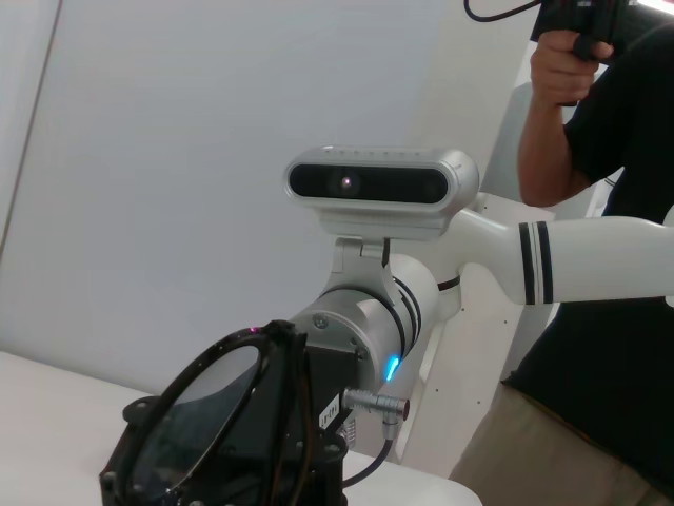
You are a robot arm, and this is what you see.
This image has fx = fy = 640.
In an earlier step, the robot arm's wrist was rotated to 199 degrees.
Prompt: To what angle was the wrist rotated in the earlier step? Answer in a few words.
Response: 199 degrees

Prompt: What depth does the camera see the person at (621, 364) at in centimetres? A rough figure will do.
Response: 76 cm or so.

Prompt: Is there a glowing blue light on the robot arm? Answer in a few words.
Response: Yes, there is

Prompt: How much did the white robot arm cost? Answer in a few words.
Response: Can't tell from the photo

Prompt: The spot at pixel (444, 128): less than 70 cm from camera?
Response: No.

Prompt: So how far away from us is the spot at pixel (51, 439) in this picture in centimetres? A rough figure will do.
Response: The depth is 58 cm.

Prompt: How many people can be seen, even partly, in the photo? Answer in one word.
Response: One

